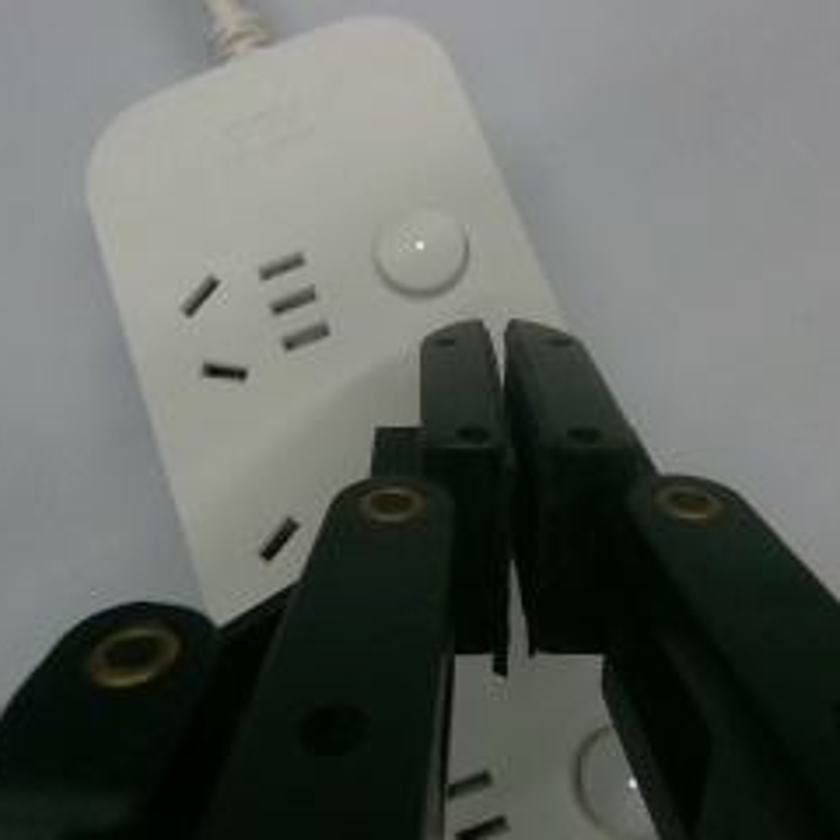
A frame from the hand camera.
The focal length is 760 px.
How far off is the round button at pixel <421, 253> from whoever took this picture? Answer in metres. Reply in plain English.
The round button at pixel <421, 253> sits 0.126 m from the camera.
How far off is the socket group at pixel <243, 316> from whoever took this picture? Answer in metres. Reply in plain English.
The socket group at pixel <243, 316> sits 0.128 m from the camera.
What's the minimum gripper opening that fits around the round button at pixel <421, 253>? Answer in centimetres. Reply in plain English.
The physical width of the round button at pixel <421, 253> comes out to 1.5 cm.
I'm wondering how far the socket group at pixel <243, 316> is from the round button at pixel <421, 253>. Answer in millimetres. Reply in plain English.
The estimated distance from the socket group at pixel <243, 316> to the round button at pixel <421, 253> is 32 mm.
